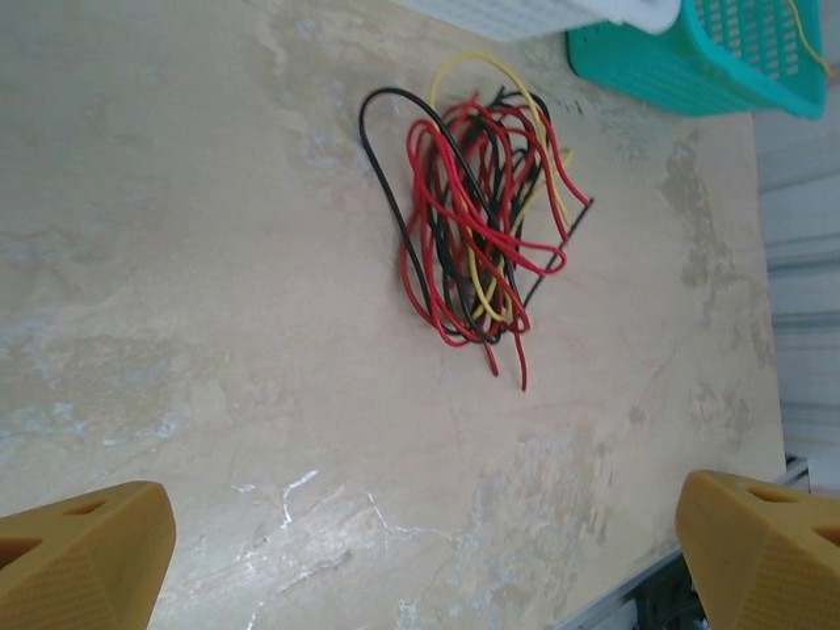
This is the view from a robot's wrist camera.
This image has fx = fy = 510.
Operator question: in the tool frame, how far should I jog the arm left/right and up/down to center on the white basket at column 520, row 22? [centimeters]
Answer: Right: 6.1 centimeters, up: 9.4 centimeters
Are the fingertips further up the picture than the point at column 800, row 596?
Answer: Yes
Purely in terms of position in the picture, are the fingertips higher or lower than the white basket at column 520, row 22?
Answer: Lower
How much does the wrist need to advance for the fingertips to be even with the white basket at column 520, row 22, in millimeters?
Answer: ~282 millimeters
